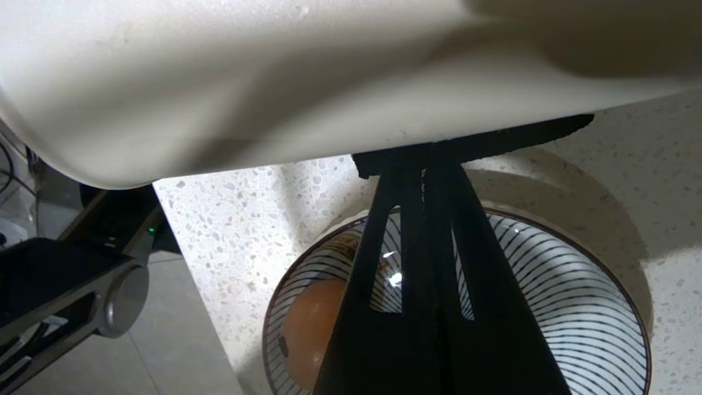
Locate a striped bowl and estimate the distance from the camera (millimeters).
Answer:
(571, 315), 214 millimeters

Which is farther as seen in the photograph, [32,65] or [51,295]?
[51,295]

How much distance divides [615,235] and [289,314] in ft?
0.51

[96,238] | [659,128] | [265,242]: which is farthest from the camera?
[96,238]

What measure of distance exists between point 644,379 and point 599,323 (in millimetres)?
32

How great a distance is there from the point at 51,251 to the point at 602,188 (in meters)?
0.76

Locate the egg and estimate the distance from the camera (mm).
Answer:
[305,332], 228 mm

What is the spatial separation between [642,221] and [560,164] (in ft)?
0.15

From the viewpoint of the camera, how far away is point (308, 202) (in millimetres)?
248

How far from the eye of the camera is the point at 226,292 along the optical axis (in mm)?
280

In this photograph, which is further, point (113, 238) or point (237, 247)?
point (113, 238)

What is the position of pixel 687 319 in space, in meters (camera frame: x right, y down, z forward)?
(0.163, 0.059, 0.232)

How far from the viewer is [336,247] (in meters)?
0.23

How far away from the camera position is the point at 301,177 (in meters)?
0.24

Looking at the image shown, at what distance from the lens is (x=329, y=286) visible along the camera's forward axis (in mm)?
231

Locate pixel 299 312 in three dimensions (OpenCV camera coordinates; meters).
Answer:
(-0.024, 0.053, 0.231)

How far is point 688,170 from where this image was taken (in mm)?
204

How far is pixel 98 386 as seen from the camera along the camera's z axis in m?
1.48

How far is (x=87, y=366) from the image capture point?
1.46 meters
